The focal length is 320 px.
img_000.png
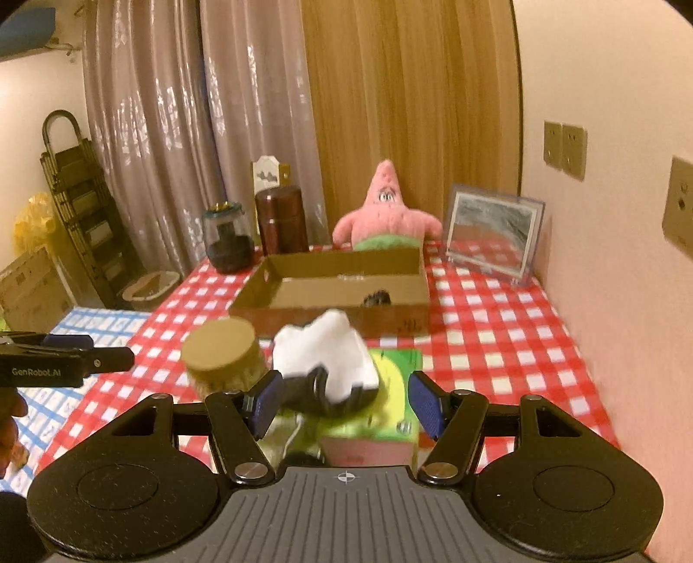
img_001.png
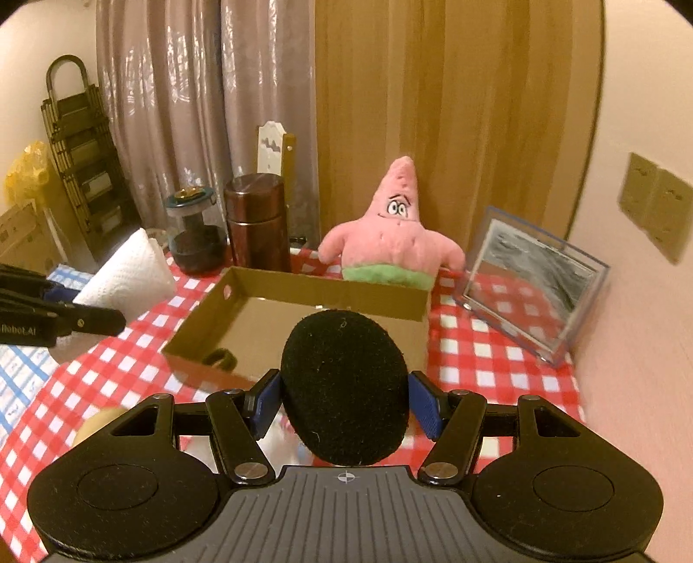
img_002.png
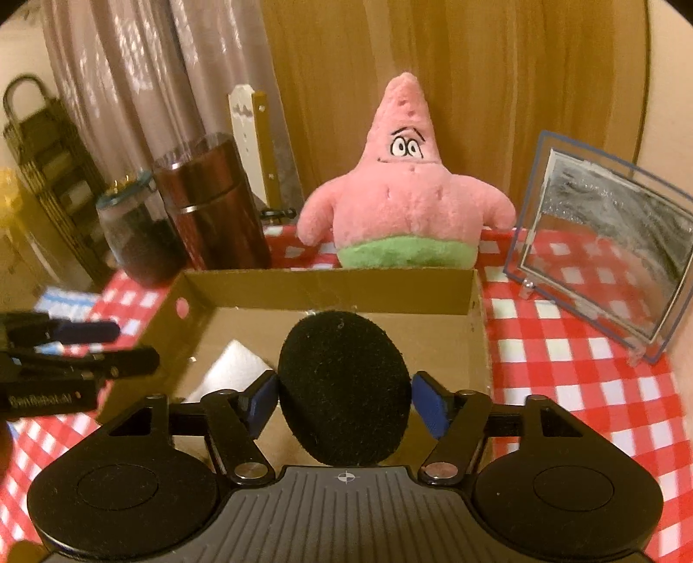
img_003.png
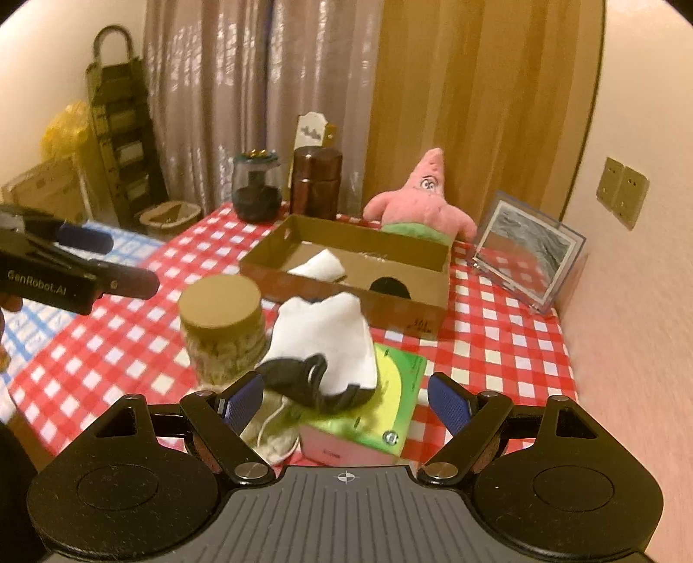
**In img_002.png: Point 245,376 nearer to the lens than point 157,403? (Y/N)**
N

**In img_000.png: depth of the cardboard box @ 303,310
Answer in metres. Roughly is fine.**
0.5 metres

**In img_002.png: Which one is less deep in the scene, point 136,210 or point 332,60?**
point 332,60

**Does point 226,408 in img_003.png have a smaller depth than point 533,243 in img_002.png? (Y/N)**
Y

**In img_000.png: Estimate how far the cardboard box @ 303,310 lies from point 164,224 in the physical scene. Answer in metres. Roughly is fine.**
1.8 metres

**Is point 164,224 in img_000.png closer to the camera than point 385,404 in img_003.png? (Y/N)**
N

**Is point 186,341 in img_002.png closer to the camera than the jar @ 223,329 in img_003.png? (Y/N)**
N

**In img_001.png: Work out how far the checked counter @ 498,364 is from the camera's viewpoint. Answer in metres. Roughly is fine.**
0.4 metres

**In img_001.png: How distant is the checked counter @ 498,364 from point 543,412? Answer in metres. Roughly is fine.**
0.4 metres

